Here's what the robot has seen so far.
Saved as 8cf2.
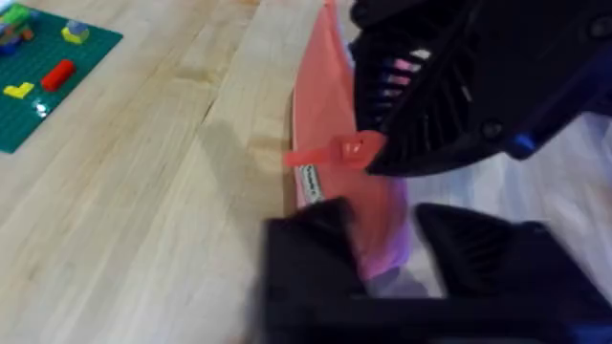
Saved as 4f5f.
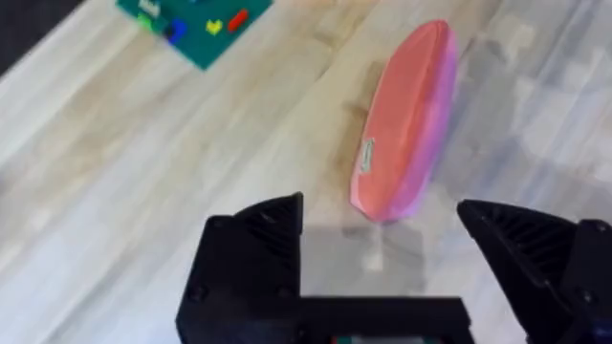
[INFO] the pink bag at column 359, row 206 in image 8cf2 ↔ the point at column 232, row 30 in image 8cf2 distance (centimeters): 27
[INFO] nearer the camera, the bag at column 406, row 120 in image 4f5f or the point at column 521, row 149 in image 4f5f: bag at column 406, row 120 in image 4f5f
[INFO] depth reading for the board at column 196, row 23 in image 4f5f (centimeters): 44
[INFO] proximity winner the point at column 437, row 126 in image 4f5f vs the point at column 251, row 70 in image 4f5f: point at column 437, row 126 in image 4f5f
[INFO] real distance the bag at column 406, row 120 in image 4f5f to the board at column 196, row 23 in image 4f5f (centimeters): 30
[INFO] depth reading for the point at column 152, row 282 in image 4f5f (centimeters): 38
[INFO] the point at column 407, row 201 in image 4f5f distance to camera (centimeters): 35
